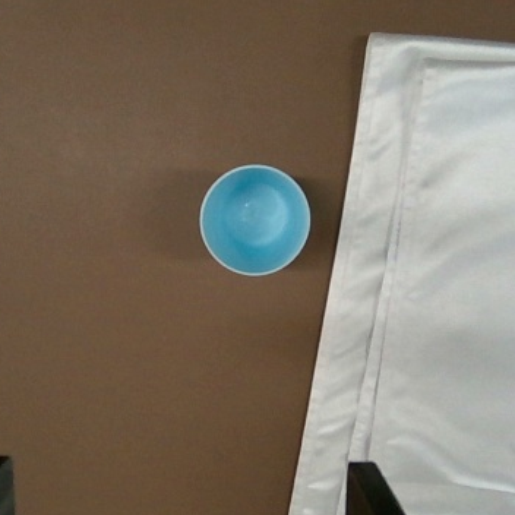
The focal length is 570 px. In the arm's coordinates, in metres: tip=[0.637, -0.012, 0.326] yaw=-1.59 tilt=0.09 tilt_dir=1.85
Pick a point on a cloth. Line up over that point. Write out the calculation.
Cloth: pixel (499, 357)
Where the gripper would land: (236, 301)
Offset right in the picture ≈ 0.220 m
Offset up in the picture ≈ -0.049 m
Picture right, in the arm's axes = (cos(yaw), sin(yaw)) = (cos(-1.59), sin(-1.59)) = (-0.019, -1.000)
Picture up, in the arm's axes = (-sin(yaw), cos(yaw)) = (1.000, -0.019)
Move = offset right · picture right + offset up · picture up = 0.220 · (-0.019, -1.000) + (-0.049) · (1.000, -0.019) = (-0.053, -0.219) m
New position = tip + move = (0.637, -0.012) + (-0.053, -0.219) = (0.584, -0.231) m
Distance to move = √((-0.053)² + (-0.219)²) = 0.225 m
Lined up to begin with (within 0.02 m)? 0.225 ≥ 0.02, so no
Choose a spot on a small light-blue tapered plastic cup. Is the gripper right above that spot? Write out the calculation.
Small light-blue tapered plastic cup: pixel (256, 208)
Where the gripper would land: (236, 301)
Offset right in the picture ≈ 0.018 m
Offset up in the picture ≈ 0.079 m
Picture right, in the arm's axes = (cos(yaw), sin(yaw)) = (cos(-1.59), sin(-1.59)) = (-0.019, -1.000)
Picture up, in the arm's axes = (-sin(yaw), cos(yaw)) = (1.000, -0.019)
Move = offset right · picture right + offset up · picture up = 0.018 · (-0.019, -1.000) + 0.079 · (1.000, -0.019) = (0.079, -0.020) m
New position = tip + move = (0.637, -0.012) + (0.079, -0.020) = (0.716, -0.032) m
Distance to move = √(0.079² + (-0.020)²) = 0.081 m
Lined up (within 0.02 m)? 0.081 ≥ 0.02, so no
